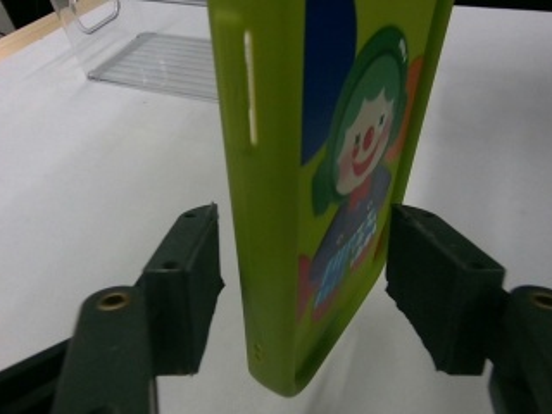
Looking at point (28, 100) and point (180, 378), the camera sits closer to point (180, 378).
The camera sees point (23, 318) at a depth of 17.4 centimetres.
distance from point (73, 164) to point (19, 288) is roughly 9.2 centimetres
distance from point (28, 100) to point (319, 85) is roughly 32.1 centimetres
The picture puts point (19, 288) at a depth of 18.5 centimetres.
